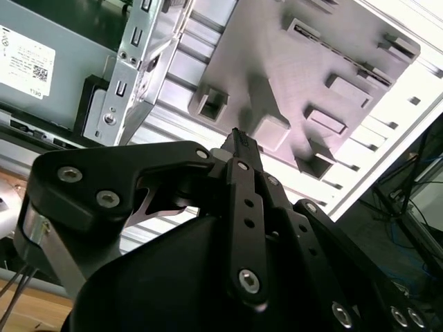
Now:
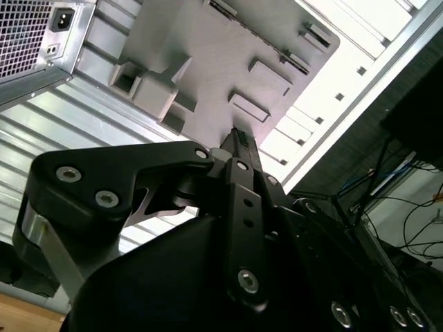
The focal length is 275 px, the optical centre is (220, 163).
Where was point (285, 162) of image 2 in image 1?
[357, 168]
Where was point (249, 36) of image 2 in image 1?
[328, 54]
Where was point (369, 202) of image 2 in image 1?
[413, 187]
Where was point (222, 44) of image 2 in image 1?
[301, 64]
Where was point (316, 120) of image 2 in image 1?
[390, 125]
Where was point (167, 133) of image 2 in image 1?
hidden
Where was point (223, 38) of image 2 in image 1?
[302, 58]
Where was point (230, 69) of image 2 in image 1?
[307, 86]
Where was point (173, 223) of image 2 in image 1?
hidden
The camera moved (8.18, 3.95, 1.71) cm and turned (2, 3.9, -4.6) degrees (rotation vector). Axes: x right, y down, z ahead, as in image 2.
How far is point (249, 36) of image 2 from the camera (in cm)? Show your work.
Same point in image 1: (328, 54)
Lens distortion: small
With the camera's turn undone = (328, 54) rotated by (-2, -3.9, 4.6) degrees = (313, 75)
Parallax in x = 313 − 249 = 64 px
Pixels from centre = 313 − 220 = 93 px
Depth = (focal length × move right − pixels from centre × move ahead) ÷ parallax = (275 × 8.18 − 93 × 1.71) ÷ 64 = (2249.5 − 159.03) ÷ 64 = 2090.47 ÷ 64 = 32.7 cm
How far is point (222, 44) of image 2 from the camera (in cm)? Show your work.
Same point in image 1: (301, 64)
Lens distortion: small
With the camera's turn undone = (301, 64) rotated by (-2, -3.9, 4.6) degrees = (287, 82)
Parallax in x = 287 − 222 = 65 px
Pixels from centre = 287 − 220 = 67 px
Depth = (focal length × move right − pixels from centre × move ahead) ÷ parallax = (275 × 8.18 − 67 × 1.71) ÷ 65 = (2249.5 − 114.57) ÷ 65 = 2134.93 ÷ 65 = 32.8 cm
